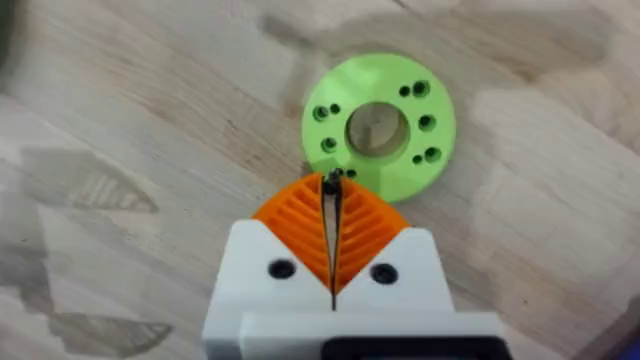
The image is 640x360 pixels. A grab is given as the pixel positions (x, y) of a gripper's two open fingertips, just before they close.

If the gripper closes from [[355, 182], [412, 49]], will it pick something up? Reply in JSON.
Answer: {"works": true}

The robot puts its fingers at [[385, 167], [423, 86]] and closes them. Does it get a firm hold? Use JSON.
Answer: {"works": false, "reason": "too_narrow"}

